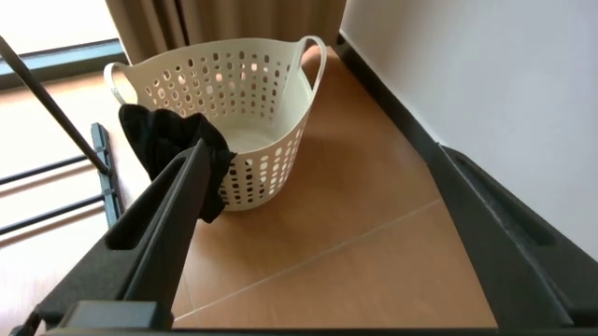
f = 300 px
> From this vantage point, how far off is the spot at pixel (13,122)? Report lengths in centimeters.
95.4 cm
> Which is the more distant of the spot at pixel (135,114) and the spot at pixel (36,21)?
The spot at pixel (36,21)
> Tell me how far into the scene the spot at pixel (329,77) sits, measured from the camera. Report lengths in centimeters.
123.5 cm
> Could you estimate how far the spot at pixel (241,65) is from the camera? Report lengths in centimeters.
83.7 cm
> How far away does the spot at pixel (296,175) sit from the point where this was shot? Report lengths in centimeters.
93.9 cm
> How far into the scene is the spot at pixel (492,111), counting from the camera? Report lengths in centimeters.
79.1 cm
